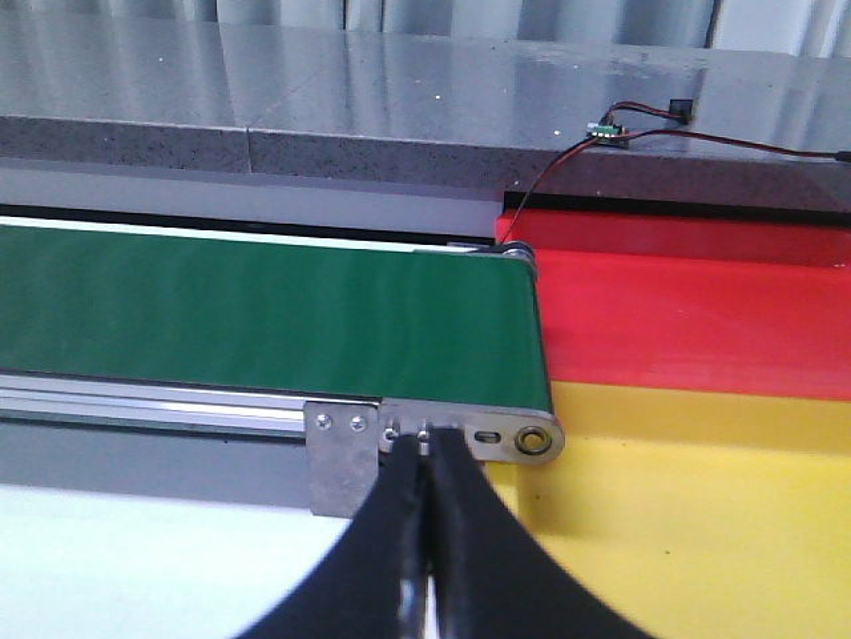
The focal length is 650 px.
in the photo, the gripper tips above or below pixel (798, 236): below
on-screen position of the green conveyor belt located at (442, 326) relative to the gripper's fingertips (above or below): above
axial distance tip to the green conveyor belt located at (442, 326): 22.2 centimeters
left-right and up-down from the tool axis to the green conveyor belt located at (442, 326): 0.6 centimeters to the right / 6.2 centimeters down
